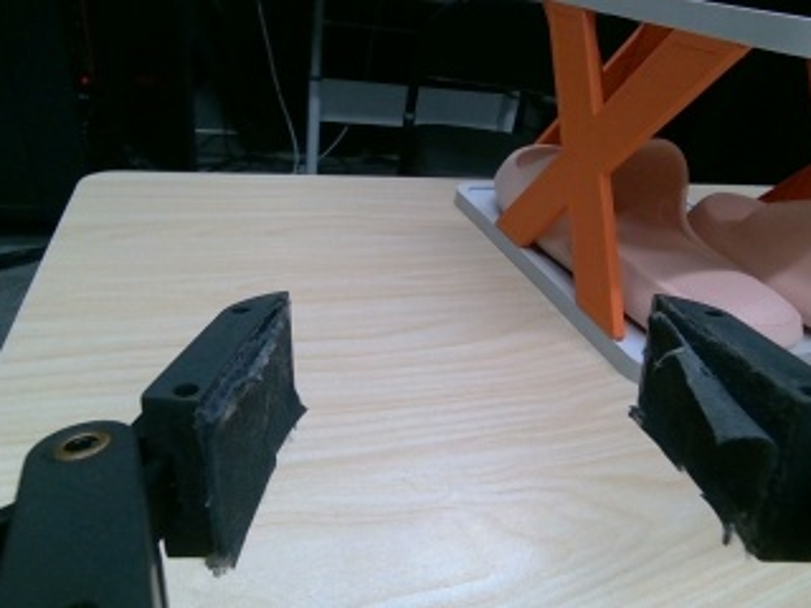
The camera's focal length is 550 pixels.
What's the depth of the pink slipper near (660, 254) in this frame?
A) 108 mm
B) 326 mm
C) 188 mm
B)
